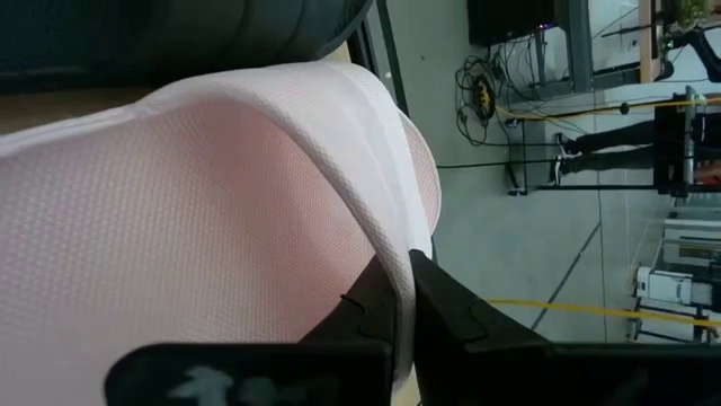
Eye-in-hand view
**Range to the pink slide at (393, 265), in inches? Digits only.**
3.2

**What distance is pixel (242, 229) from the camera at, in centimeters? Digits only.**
13.1

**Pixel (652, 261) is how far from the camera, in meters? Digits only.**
5.334

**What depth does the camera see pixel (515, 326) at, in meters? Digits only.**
0.063

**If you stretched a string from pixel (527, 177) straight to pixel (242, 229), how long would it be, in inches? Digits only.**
111.6

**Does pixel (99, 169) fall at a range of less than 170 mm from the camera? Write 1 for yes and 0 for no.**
1

